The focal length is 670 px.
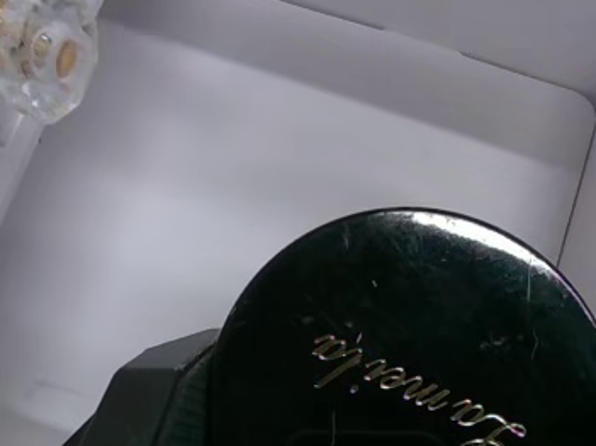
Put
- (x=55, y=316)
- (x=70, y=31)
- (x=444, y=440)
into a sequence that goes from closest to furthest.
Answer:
(x=444, y=440) < (x=70, y=31) < (x=55, y=316)

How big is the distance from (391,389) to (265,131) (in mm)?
96

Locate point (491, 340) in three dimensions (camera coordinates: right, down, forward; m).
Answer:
(0.022, 0.013, 0.075)

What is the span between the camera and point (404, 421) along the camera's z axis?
74mm

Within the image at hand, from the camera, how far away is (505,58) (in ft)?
0.51

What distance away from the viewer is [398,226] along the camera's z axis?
0.08m

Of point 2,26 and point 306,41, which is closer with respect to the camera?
point 2,26

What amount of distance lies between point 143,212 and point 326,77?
54mm

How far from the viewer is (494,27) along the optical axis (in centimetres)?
14.6

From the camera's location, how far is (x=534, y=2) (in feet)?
0.44

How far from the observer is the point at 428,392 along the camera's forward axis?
7.4 cm

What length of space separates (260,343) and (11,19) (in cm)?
5.3

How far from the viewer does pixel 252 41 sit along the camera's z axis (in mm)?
167

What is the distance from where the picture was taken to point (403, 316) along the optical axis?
3.01 inches

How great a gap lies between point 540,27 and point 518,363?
91 mm

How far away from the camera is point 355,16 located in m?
0.16

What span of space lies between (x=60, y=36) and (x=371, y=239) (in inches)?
1.97

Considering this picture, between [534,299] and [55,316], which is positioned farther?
[55,316]

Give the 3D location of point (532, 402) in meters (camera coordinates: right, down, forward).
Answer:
(0.027, 0.020, 0.073)

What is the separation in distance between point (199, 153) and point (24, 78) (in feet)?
0.23

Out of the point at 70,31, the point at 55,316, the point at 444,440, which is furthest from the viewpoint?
the point at 55,316

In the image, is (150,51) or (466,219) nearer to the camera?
(466,219)

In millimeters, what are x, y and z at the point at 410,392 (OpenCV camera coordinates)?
(13, 19, 74)
